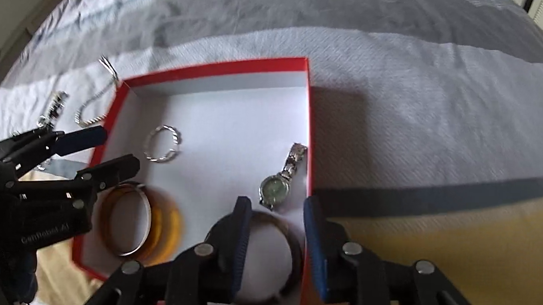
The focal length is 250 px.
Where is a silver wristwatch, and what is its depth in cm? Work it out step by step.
Position in the image: (275, 188)
Opposite edges: (265, 206), (297, 143)
Size in the image = sqrt((297 - 265)**2 + (206 - 143)**2) = 71 px
Physical size ~ 5.6 cm
Distance = focal length * physical size / size in the image = 250 * 5.6 / 71 = 19.7 cm
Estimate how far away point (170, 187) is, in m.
0.203
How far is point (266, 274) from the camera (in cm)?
16.0
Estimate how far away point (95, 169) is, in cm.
13.1
